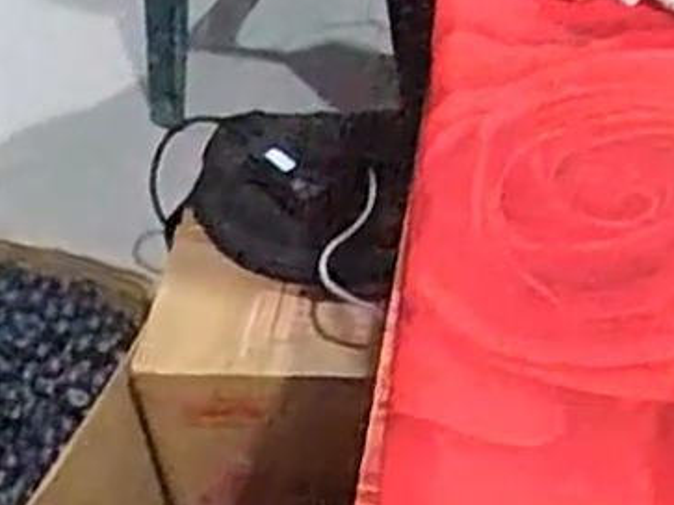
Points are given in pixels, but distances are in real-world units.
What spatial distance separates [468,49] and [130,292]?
44.1 centimetres

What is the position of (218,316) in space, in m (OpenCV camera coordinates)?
(-0.078, 0.042, 0.813)

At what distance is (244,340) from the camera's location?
0.79 m

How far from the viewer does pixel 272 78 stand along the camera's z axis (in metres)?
1.38

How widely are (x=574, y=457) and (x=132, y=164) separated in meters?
1.07

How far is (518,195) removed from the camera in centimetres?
42.0

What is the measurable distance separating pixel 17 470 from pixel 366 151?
12.16 inches

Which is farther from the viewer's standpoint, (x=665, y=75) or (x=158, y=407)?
(x=158, y=407)

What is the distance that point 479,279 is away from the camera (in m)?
0.39

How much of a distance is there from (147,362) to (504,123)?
0.40m

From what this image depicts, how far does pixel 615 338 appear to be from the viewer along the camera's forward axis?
367 mm

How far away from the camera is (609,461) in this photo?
33.7 cm

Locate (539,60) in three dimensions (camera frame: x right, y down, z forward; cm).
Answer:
(8.2, -7.8, 48.6)

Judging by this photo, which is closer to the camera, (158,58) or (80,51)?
(158,58)

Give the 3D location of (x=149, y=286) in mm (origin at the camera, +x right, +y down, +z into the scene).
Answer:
(-130, 24, 862)

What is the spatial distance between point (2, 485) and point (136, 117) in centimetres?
66.1

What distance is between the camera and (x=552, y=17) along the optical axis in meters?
0.51

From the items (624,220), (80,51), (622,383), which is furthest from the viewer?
(80,51)

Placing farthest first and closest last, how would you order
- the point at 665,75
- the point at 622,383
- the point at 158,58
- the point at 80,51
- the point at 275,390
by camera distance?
the point at 80,51, the point at 158,58, the point at 275,390, the point at 665,75, the point at 622,383

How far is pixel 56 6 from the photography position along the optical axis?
164.9cm

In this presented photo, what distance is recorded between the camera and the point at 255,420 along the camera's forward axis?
798mm

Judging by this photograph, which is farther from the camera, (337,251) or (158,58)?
(158,58)

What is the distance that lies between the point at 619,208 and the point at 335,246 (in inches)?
16.56
